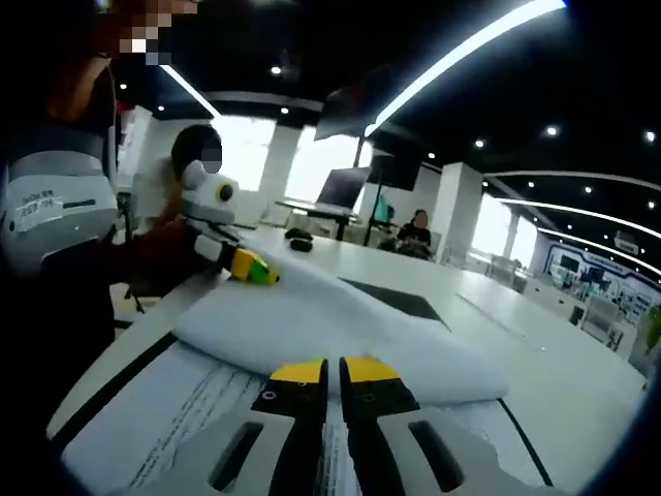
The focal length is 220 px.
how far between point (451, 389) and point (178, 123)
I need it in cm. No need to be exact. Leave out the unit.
620

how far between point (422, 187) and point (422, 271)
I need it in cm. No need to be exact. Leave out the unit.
475

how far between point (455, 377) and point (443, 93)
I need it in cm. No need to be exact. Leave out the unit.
349

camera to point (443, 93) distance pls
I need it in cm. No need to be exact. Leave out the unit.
220

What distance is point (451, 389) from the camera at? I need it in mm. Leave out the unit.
147

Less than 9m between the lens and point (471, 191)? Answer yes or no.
Yes.

